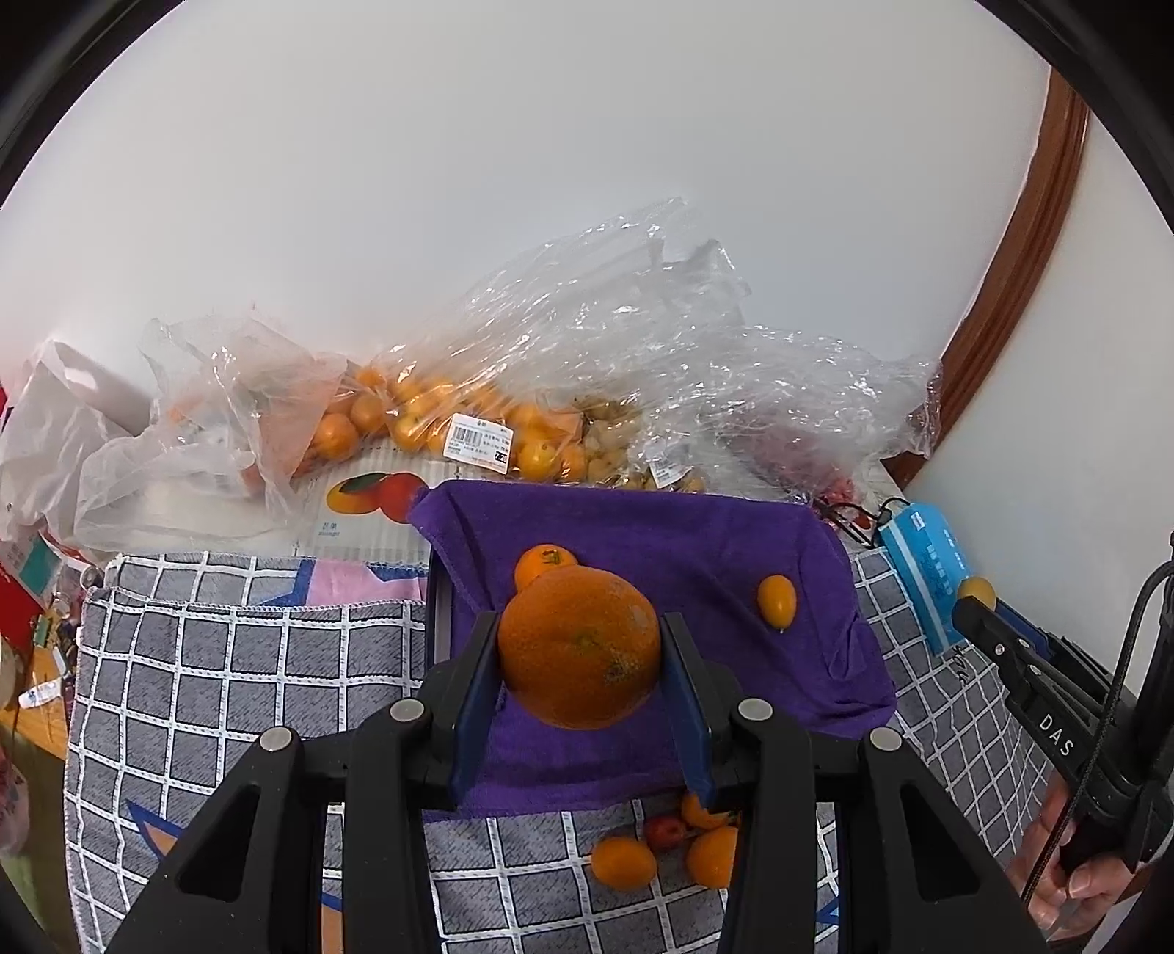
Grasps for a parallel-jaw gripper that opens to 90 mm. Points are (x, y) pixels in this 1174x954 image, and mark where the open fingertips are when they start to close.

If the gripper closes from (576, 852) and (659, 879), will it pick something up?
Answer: Yes

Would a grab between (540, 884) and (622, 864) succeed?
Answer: No

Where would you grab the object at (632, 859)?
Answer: [[606, 904], [633, 821]]

